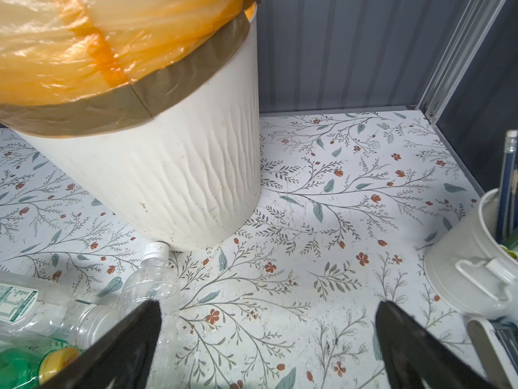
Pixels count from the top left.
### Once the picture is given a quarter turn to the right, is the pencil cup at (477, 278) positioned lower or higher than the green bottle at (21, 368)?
lower

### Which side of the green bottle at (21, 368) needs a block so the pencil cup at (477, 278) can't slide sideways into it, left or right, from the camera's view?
right

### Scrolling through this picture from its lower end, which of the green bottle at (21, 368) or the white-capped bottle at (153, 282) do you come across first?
the green bottle

